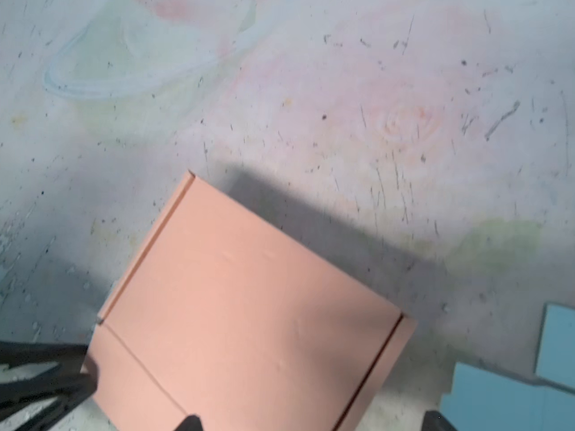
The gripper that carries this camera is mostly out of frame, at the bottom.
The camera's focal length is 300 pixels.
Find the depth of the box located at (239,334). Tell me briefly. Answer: The box sits about 5.9 inches away.
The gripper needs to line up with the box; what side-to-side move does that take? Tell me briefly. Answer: Close to 1.3 inches to the left.
